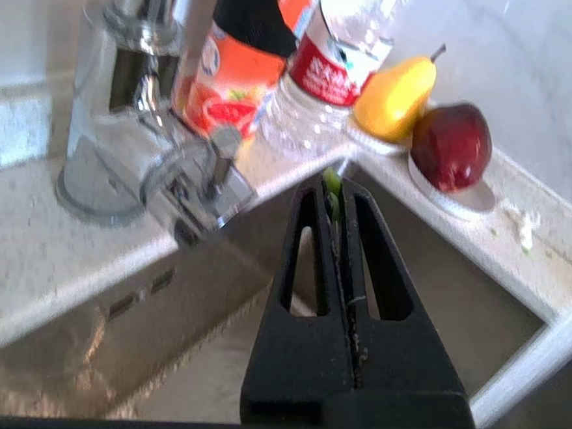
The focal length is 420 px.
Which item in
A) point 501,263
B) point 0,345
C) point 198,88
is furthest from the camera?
point 501,263

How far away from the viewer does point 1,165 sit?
0.248 meters

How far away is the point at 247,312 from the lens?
0.551 m

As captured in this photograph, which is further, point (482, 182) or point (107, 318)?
point (482, 182)

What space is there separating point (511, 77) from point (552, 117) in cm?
6.1

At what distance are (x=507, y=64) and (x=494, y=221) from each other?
0.567ft

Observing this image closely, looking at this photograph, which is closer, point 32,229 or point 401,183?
point 32,229

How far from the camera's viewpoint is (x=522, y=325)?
41.4 cm

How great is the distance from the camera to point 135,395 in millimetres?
428

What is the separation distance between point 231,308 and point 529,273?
328mm

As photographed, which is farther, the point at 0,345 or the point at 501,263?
the point at 501,263

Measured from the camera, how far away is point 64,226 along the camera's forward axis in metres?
0.241

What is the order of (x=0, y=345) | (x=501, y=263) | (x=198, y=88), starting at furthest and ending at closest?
(x=501, y=263)
(x=198, y=88)
(x=0, y=345)

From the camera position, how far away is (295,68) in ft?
1.090

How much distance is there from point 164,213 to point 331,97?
7.50 inches

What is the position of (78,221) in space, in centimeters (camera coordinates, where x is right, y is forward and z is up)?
(-12.1, 24.6, -0.4)

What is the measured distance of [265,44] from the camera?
10.43 inches

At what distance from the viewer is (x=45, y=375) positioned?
0.850 feet

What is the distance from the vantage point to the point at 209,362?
48.5cm

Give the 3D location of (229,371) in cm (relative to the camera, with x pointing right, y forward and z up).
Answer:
(-6.5, 48.7, -18.0)

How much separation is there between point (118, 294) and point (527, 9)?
47.1cm

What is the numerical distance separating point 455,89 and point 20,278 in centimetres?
47.1

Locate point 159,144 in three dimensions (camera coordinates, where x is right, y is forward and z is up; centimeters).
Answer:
(-6.0, 20.0, 3.3)
